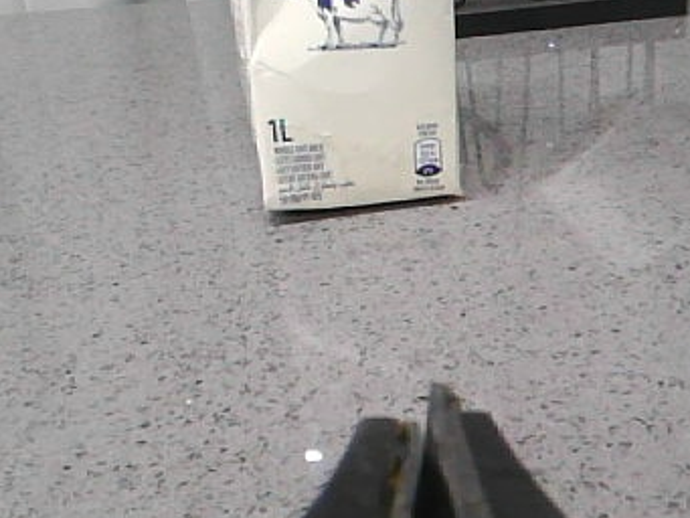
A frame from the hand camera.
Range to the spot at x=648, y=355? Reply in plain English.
From the look of it, the spot at x=648, y=355 is 10.4in from the camera.

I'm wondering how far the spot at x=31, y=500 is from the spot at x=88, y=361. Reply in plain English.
The estimated distance from the spot at x=31, y=500 to the spot at x=88, y=361 is 2.4in.

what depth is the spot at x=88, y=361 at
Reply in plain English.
The spot at x=88, y=361 appears at a camera distance of 11.5in.

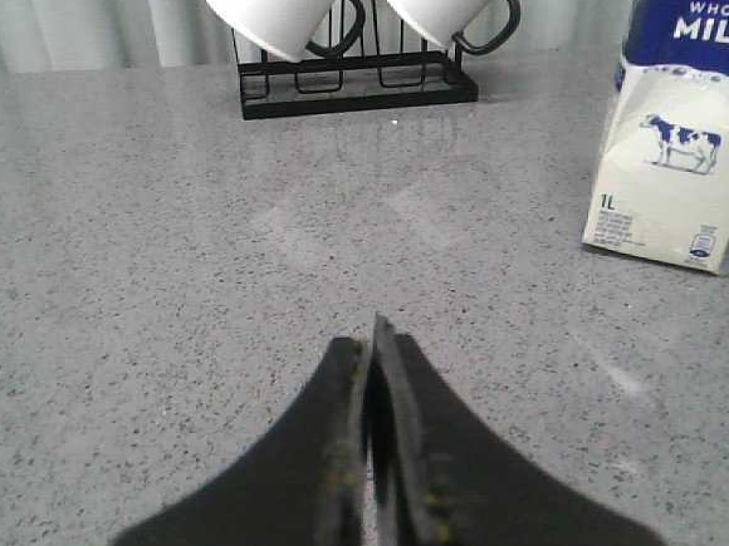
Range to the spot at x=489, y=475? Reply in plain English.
From the look of it, the spot at x=489, y=475 is 2.8in from the camera.

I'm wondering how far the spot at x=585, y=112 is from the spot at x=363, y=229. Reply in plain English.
The estimated distance from the spot at x=585, y=112 to the spot at x=363, y=229 is 11.2in.

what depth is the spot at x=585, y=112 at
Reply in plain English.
The spot at x=585, y=112 appears at a camera distance of 21.9in.

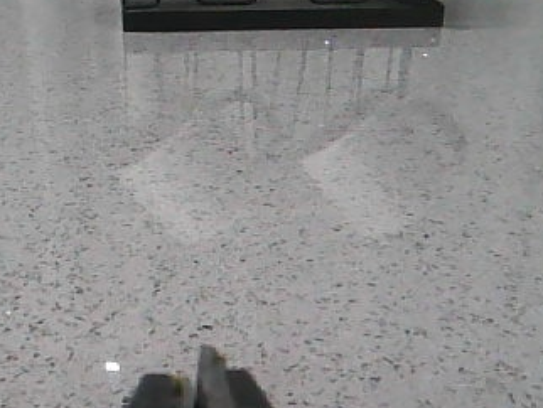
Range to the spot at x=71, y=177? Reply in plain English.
From the look of it, the spot at x=71, y=177 is 13.7in from the camera.

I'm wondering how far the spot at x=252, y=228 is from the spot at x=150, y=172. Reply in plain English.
The estimated distance from the spot at x=252, y=228 to the spot at x=150, y=172 is 2.6in.

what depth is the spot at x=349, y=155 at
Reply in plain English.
The spot at x=349, y=155 appears at a camera distance of 15.1in.

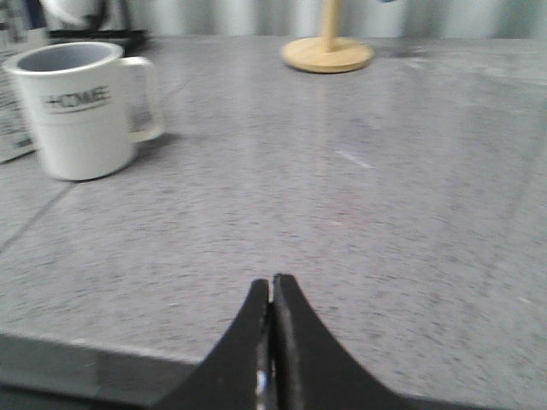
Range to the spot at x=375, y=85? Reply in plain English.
From the look of it, the spot at x=375, y=85 is 20.6in from the camera.

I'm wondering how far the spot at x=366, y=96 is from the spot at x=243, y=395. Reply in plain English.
The estimated distance from the spot at x=366, y=96 to the spot at x=243, y=395 is 18.5in.

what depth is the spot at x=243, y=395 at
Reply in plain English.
The spot at x=243, y=395 appears at a camera distance of 2.5in.

